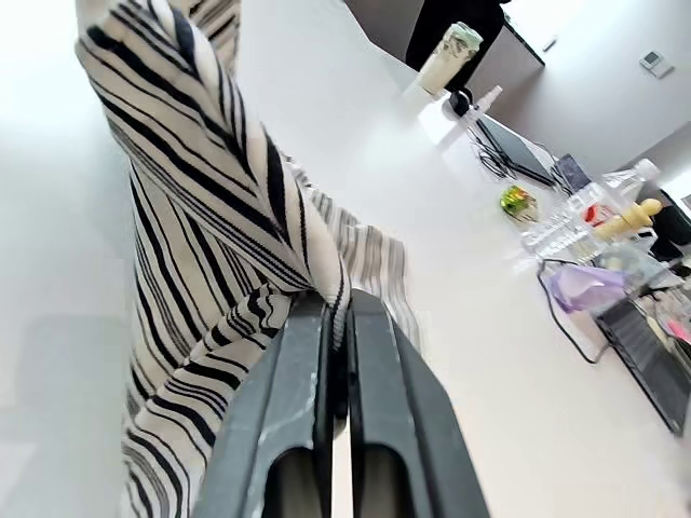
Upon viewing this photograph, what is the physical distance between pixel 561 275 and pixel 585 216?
4.40 inches

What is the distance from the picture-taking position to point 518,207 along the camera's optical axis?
0.71 meters

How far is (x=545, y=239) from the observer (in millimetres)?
640

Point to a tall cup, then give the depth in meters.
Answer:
(448,53), 0.827 meters

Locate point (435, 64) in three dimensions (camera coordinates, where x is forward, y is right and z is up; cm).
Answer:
(85.5, 23.8, 55.5)

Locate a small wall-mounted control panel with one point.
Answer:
(651,62)

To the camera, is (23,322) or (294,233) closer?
(294,233)

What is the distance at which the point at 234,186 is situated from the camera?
84 millimetres

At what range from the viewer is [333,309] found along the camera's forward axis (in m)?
0.08

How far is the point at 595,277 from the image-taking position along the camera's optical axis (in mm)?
576

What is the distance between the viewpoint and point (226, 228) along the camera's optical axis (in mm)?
91

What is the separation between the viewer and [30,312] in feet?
0.57

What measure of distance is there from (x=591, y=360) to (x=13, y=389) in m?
0.69

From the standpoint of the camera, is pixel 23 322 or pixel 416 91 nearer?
pixel 23 322

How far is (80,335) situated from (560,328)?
0.62 m

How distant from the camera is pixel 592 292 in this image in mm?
571

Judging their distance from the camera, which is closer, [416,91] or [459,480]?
[459,480]

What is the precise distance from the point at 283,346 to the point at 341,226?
0.29 m

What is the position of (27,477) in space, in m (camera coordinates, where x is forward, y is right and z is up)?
(0.142, -0.142, -0.089)
